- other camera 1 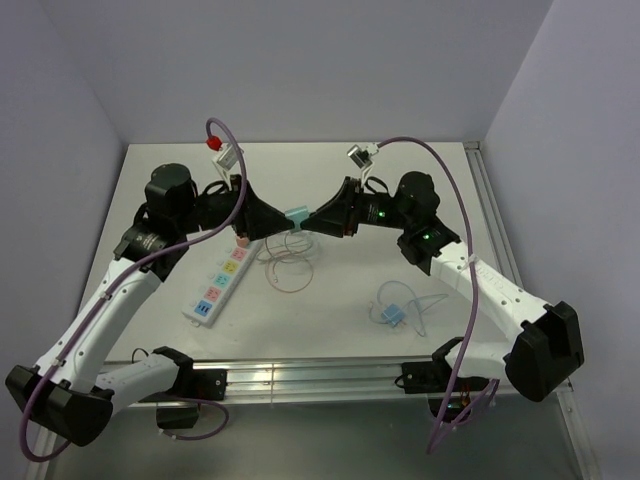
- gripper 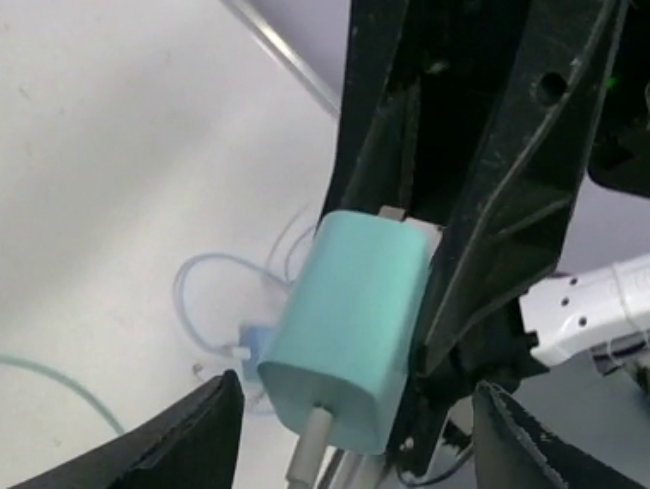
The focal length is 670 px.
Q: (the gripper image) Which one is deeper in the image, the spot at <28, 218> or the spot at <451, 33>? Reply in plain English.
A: Probably the spot at <28, 218>.
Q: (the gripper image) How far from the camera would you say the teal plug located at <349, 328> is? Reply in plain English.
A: Depth: 14.2 centimeters.
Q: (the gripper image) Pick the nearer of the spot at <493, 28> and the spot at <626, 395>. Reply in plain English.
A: The spot at <493, 28>, it seems.
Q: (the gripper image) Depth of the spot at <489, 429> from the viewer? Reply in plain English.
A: I'd estimate 12.0 centimeters.
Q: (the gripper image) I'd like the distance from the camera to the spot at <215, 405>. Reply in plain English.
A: That's 12.5 centimeters.
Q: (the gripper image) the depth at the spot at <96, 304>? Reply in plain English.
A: That's 49.9 centimeters.
